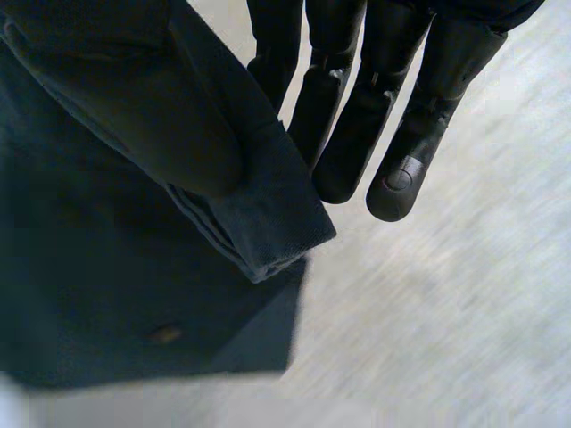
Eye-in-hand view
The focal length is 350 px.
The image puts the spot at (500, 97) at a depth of six hundred eleven millimetres.
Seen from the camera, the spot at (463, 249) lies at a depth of five hundred forty-six millimetres.
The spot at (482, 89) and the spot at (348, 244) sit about three hundred seventy-two millimetres from each other.
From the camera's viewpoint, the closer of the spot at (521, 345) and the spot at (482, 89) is the spot at (521, 345).
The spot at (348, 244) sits five hundred fifty-eight millimetres from the camera.
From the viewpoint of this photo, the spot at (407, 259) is five hundred forty-seven millimetres away.
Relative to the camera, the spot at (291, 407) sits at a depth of four hundred eighty-nine millimetres.
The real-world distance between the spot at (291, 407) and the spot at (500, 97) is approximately six hundred fourteen millimetres.
